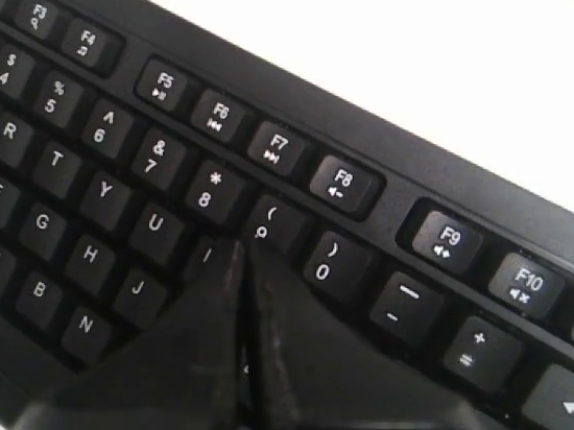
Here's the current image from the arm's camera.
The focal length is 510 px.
With respect to the fingers, the keyboard at (95, 138) is located on the left.
In the gripper frame, the vertical correction needed to align with the keyboard at (95, 138) is 0.025 m up.
Along the gripper's pointing direction, the keyboard at (95, 138) lies ahead of the fingertips by 0.047 m.
